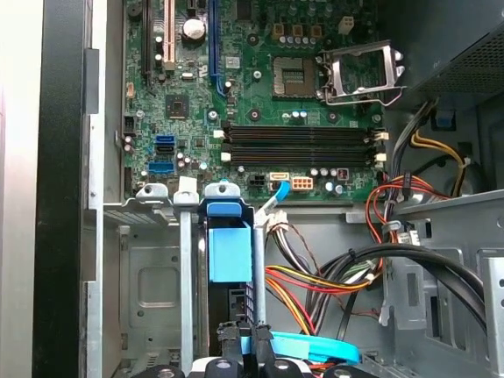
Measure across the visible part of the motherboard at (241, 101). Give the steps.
Actual span ≈ 23.6 cm
Edges: (124, 101), (376, 101)
Apparent span = 376 - 124 = 252 px
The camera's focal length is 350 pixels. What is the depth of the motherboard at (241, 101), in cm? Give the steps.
Distance = focal length × actual span / apparent span = 350 × 23.6 / 252 = 32.8 cm
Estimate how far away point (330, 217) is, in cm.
33.9
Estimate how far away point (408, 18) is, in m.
0.308
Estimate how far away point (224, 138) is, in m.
0.312
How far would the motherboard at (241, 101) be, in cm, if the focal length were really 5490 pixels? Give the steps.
Distance = focal length × actual span / apparent span = 5490 × 23.6 / 252 = 514.1 cm
